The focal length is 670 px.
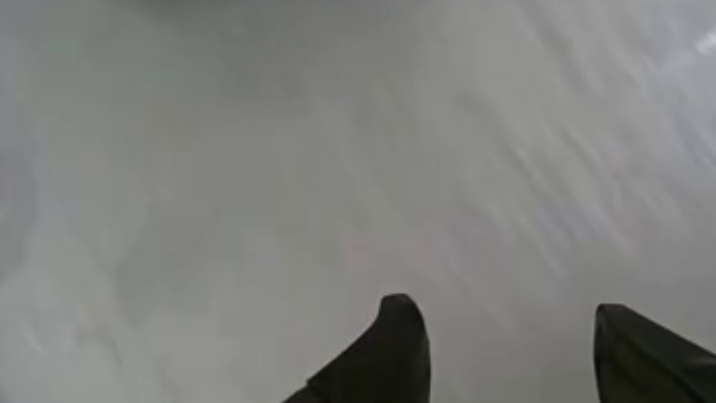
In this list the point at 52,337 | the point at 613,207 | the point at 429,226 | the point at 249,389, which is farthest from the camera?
the point at 52,337

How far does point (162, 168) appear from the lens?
212 millimetres

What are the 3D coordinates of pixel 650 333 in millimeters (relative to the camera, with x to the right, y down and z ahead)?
(40, 18, 86)

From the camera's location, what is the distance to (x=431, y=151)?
6.75 inches

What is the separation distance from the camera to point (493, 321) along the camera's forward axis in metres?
0.16

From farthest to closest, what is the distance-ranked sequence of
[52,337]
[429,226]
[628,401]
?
[52,337] → [429,226] → [628,401]

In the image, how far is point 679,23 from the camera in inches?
5.74

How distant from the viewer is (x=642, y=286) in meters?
0.14

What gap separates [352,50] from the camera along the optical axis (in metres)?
0.18

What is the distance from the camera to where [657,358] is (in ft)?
0.25

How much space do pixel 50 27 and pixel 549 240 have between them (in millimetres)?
182

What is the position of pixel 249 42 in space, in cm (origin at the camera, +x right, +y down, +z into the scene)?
(-3.1, -4.6, 20.1)

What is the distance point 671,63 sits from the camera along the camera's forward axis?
146 millimetres

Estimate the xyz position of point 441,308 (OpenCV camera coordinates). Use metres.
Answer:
(0.022, 0.027, 0.167)

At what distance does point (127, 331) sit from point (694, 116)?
17.2 cm

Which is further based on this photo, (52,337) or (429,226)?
(52,337)

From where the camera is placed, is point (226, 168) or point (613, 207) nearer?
point (613, 207)

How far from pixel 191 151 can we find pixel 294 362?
7.0 cm

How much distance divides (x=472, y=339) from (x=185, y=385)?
3.52 inches

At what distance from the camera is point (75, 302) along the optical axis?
0.732ft

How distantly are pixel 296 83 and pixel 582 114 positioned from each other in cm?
8.1

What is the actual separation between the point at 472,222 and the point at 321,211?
4.3 centimetres

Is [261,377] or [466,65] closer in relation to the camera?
[466,65]
